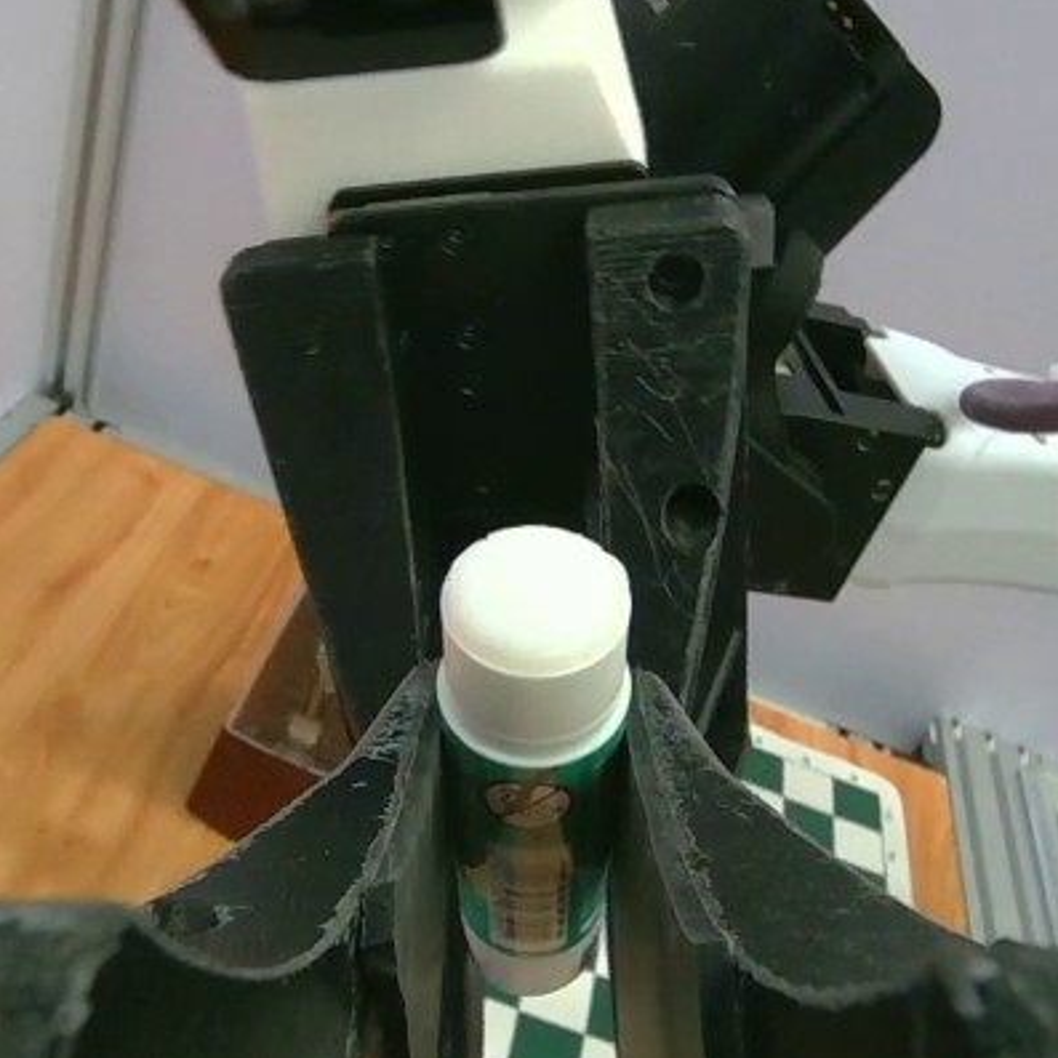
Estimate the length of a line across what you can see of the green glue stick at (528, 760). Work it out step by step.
True span ≈ 1.6 cm
Edge pixels: (446, 760), (614, 760)
Apparent span = 614 − 446 = 168 px
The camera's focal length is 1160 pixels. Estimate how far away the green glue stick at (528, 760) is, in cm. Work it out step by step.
Distance = focal length × true span ÷ apparent span = 1160 × 1.6 ÷ 168 = 11.0 cm
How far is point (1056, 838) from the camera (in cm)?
85.3
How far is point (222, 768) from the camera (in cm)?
59.2
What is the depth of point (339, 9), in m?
0.151
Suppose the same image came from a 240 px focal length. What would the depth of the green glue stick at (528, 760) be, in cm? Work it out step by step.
Distance = focal length × true span ÷ apparent span = 240 × 1.6 ÷ 168 = 2.3 cm
